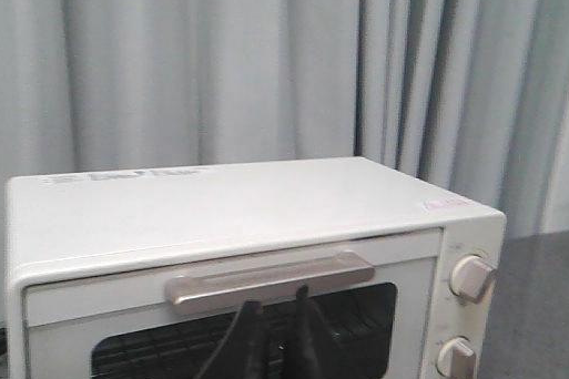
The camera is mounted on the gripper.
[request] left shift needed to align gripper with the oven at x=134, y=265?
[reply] Yes
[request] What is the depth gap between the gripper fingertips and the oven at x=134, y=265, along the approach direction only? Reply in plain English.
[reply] The oven at x=134, y=265: 17.5 centimeters.
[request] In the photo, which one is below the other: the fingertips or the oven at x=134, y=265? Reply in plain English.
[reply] The fingertips appear below the oven at x=134, y=265 in the photo.
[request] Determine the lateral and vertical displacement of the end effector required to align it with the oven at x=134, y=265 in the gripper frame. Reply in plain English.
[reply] Go 7.8 centimeters to the left and 7.8 centimeters down.
